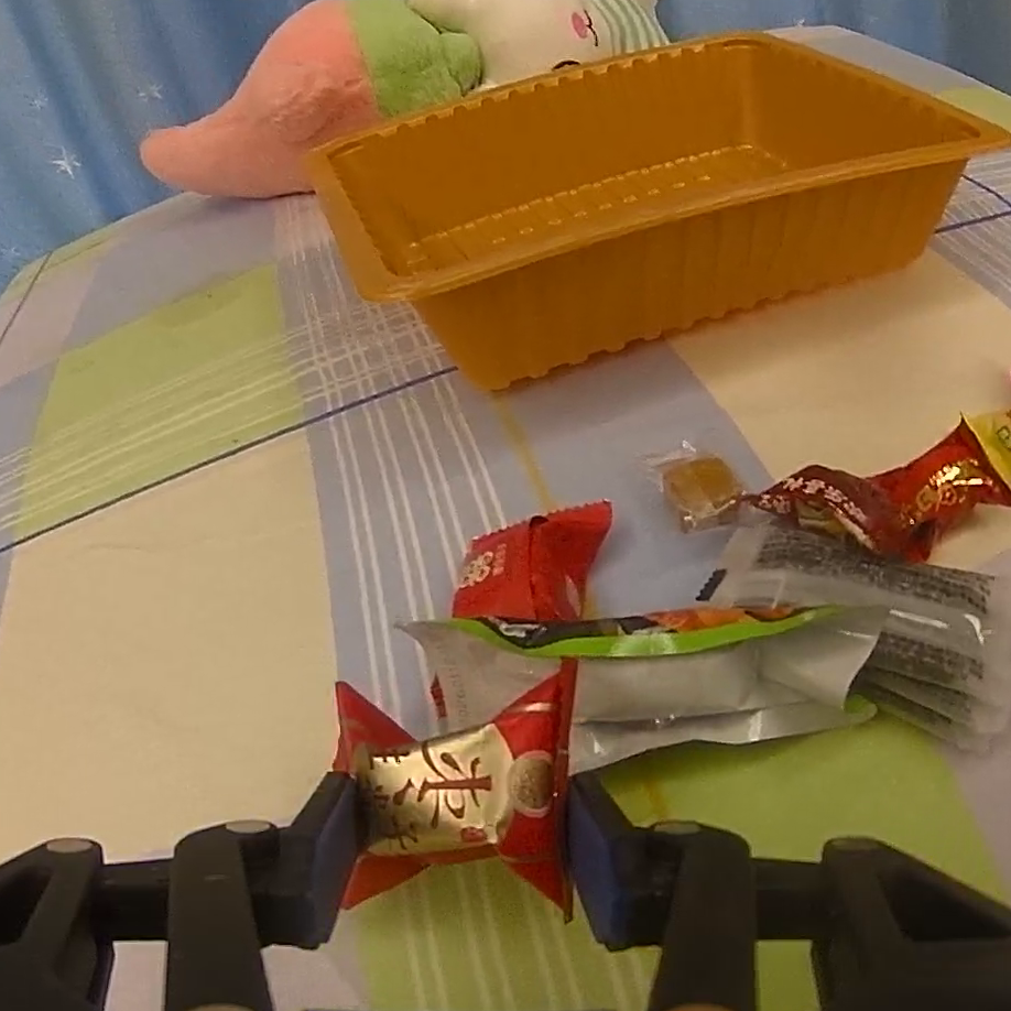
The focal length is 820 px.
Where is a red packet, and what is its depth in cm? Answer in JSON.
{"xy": [529, 579], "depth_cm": 21.4}
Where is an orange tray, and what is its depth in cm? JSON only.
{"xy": [705, 271], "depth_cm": 27.7}
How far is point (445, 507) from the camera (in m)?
0.280
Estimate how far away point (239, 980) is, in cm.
6.8
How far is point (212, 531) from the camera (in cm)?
30.4
